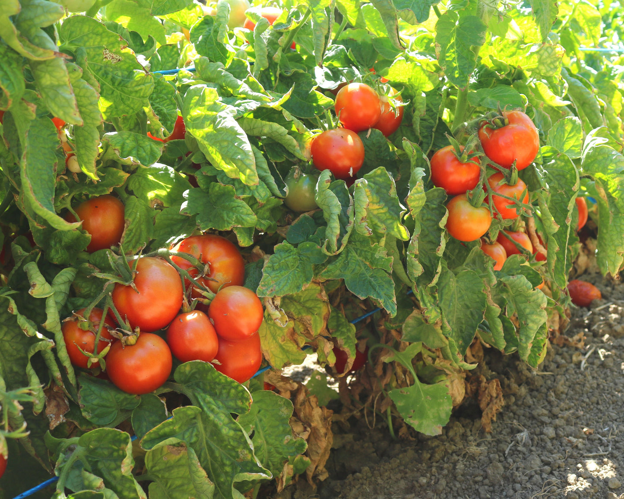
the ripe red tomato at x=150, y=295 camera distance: 0.836 m.
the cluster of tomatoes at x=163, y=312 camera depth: 0.848 m.
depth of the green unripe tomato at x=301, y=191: 0.946 m.
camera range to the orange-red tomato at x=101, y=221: 0.898 m.
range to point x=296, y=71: 1.010 m.
